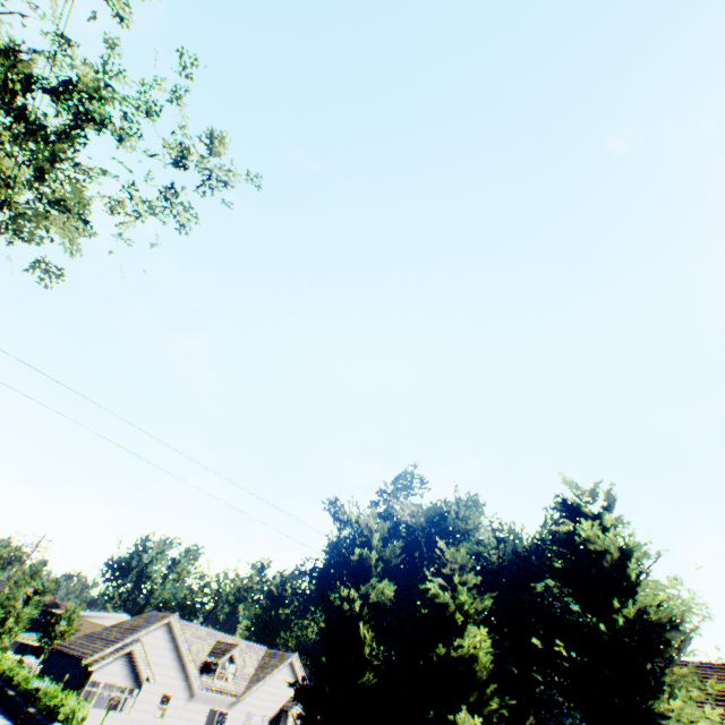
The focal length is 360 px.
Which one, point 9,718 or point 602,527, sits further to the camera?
point 9,718

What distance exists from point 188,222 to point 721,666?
24.2 metres

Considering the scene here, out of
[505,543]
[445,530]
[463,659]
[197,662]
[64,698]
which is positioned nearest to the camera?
[463,659]

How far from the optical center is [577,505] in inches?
400

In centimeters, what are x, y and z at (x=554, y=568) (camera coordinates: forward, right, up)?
(1000, 530, -567)

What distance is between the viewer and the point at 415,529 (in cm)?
1658

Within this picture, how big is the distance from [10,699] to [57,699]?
7.63 m

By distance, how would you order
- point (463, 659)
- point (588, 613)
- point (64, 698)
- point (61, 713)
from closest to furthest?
point (588, 613) → point (463, 659) → point (61, 713) → point (64, 698)

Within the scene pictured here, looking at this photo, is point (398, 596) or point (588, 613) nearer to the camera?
point (588, 613)

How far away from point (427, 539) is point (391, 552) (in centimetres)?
268

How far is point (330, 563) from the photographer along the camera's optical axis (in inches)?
704

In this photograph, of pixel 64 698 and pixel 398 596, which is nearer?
pixel 398 596

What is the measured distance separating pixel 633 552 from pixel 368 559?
8616 millimetres

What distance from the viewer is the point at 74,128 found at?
11.8m

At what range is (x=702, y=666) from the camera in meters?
12.2

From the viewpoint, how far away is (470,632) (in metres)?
11.2

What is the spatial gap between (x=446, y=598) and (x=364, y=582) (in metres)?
4.14

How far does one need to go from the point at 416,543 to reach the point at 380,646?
4.96 metres

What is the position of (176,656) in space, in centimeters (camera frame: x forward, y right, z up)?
(3241, -1666, -2628)

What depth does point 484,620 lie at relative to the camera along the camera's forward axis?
1558 centimetres

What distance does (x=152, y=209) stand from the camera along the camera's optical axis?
12.9m

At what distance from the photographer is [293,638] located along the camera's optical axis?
73625mm

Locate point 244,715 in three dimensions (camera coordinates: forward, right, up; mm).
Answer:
(34688, -11328, -33766)
